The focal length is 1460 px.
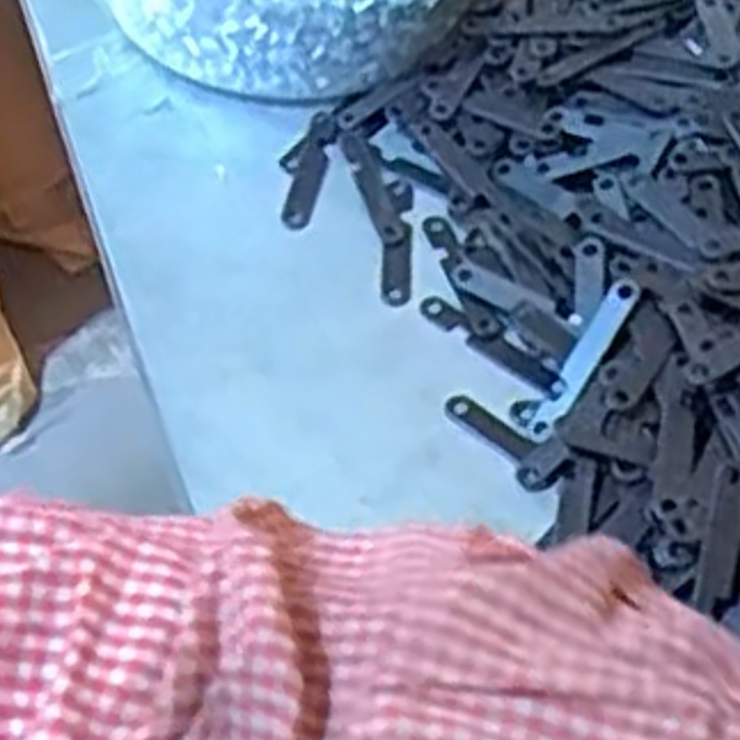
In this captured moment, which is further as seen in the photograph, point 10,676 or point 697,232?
point 697,232

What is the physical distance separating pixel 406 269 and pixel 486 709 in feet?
0.669

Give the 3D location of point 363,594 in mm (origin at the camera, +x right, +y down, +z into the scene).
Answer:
(-1, 45, 293)

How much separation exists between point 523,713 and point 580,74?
267 mm

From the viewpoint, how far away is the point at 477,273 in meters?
0.439

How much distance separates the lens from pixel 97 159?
47.8 centimetres

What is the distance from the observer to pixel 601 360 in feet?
1.320

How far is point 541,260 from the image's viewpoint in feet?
1.434

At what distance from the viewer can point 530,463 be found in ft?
1.294

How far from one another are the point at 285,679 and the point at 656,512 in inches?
5.44

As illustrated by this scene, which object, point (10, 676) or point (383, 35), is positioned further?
point (383, 35)

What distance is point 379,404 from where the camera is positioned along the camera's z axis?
410mm

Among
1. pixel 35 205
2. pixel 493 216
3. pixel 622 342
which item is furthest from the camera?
pixel 35 205

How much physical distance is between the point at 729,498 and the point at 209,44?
228mm

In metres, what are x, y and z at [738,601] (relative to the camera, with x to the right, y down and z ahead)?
(0.089, 0.055, 0.356)

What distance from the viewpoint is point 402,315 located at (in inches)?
17.09

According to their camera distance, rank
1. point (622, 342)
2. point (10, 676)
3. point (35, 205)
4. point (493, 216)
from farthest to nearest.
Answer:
point (35, 205), point (493, 216), point (622, 342), point (10, 676)

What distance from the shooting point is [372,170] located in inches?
18.47

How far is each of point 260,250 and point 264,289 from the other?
0.057 ft

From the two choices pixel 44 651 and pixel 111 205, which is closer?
pixel 44 651

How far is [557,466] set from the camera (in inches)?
15.42

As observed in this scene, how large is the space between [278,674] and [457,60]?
272mm

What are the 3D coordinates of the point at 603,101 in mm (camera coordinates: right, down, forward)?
(74, -86, 464)
